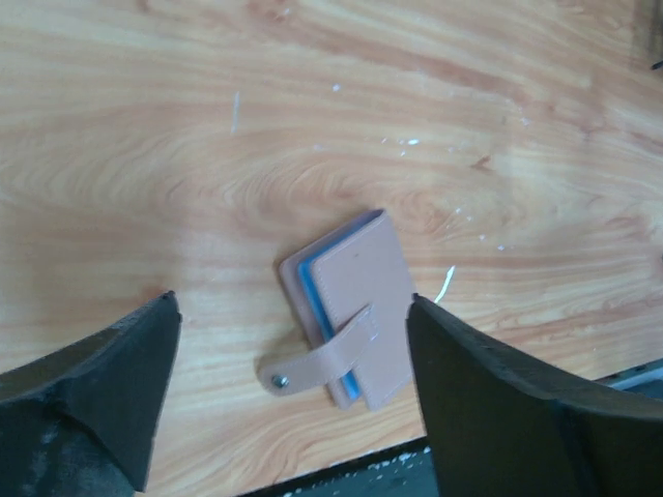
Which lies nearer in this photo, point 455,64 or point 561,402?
point 561,402

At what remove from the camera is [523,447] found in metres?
0.078

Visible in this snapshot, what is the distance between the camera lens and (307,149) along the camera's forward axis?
0.263 m

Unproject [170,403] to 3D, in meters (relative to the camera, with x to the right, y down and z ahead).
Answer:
(-0.083, 0.079, 0.222)

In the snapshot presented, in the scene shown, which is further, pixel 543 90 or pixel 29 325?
pixel 543 90

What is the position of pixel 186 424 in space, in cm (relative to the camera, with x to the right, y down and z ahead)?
(-7.6, 9.2, 22.7)

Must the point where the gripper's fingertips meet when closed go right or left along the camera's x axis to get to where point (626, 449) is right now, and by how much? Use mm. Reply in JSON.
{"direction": "right", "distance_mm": 48}

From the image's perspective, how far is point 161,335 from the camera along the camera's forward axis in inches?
4.97

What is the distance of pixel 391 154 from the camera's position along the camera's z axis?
0.302 metres

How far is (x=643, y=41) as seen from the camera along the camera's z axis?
507 mm

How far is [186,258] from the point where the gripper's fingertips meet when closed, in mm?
98

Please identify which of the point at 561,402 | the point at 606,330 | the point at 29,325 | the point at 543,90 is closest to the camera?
the point at 561,402

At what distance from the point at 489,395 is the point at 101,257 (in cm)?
17.8

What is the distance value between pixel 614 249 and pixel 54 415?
540 millimetres

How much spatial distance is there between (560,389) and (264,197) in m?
0.193

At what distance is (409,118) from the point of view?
12.20 inches

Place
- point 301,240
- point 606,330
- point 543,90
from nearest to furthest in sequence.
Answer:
point 301,240 < point 543,90 < point 606,330

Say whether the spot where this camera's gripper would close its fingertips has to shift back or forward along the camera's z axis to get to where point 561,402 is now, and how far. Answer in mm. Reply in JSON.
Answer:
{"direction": "back", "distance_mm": 78}

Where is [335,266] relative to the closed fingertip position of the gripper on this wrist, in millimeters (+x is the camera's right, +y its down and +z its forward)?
(15, -9, 99)

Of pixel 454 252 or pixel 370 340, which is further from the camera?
pixel 454 252

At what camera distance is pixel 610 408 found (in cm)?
6.7

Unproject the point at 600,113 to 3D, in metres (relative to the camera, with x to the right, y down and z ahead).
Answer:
(0.263, -0.133, 0.459)

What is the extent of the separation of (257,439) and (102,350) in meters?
0.183

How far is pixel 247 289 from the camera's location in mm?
244

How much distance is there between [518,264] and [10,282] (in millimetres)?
361

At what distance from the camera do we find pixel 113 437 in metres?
0.092

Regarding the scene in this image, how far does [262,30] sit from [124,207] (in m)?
0.123
